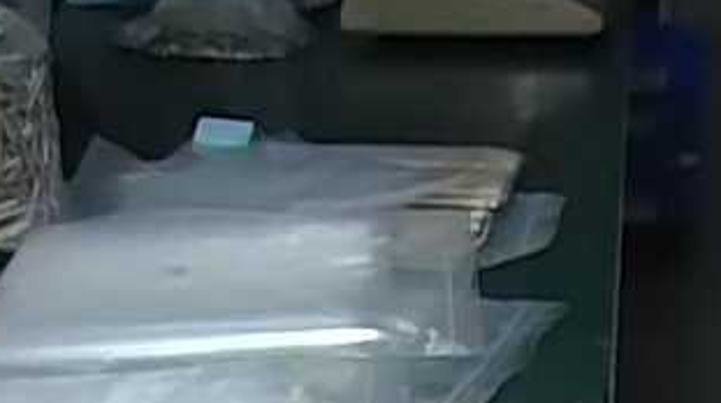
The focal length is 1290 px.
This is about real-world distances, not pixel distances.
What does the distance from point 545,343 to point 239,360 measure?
0.594 feet

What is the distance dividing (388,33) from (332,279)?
919 millimetres

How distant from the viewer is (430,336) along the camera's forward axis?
620 millimetres

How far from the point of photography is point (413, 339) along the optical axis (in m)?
0.621

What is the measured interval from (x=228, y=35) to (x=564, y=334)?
0.911m

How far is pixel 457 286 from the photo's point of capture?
74.8 centimetres

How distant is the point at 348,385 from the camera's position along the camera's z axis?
23.41 inches

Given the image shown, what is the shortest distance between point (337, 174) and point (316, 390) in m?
0.302

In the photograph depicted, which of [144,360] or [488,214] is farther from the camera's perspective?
[488,214]

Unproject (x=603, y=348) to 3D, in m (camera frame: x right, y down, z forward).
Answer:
(0.134, 0.081, 0.705)

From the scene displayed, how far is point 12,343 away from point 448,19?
1.015 metres

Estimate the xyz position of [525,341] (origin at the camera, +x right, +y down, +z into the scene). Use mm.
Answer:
(87, 74, 680)

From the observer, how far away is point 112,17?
5.376 ft

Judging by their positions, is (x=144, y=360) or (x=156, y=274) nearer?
(x=144, y=360)

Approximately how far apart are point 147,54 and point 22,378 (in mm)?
988

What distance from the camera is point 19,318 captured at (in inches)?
26.19

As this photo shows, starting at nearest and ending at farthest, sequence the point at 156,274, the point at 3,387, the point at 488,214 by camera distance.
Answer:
the point at 3,387 < the point at 156,274 < the point at 488,214

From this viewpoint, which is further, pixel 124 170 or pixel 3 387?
pixel 124 170

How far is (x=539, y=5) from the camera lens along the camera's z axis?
1530 mm

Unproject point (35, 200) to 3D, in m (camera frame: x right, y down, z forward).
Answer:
(-0.208, 0.000, 0.844)

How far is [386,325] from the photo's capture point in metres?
0.630

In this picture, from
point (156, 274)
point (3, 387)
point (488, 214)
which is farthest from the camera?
point (488, 214)

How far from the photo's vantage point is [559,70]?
1553 millimetres
